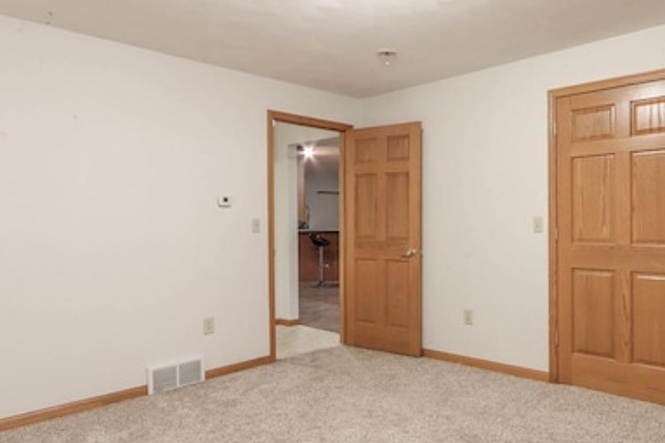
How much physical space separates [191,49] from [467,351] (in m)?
3.05

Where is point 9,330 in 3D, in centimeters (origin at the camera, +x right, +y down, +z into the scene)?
(-181, 63, 337)

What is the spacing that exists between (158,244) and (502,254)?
250 centimetres

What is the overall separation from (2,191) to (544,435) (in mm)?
3325

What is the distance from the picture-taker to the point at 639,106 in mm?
3165

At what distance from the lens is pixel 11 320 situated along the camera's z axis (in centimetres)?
338

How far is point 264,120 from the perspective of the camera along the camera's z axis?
4.53 meters

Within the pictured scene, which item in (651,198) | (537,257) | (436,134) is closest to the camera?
(651,198)

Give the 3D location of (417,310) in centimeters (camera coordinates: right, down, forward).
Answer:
(74, 76, 450)

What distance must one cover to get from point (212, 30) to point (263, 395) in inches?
93.5

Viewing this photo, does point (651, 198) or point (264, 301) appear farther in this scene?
point (264, 301)

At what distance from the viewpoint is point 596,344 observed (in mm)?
3395

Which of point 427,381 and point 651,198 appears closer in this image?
point 651,198

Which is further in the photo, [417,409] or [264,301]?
[264,301]

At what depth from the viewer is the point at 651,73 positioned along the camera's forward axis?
10.1 feet

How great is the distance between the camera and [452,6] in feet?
9.45

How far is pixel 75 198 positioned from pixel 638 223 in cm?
356

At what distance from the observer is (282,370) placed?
4.27 m

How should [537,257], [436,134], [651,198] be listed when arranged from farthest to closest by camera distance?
[436,134]
[537,257]
[651,198]

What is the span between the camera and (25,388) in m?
3.41

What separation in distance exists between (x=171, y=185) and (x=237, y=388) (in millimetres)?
1512

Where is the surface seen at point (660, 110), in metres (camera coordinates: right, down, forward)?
(2.05, -0.70, 3.07)

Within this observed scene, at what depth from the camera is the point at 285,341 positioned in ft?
17.5
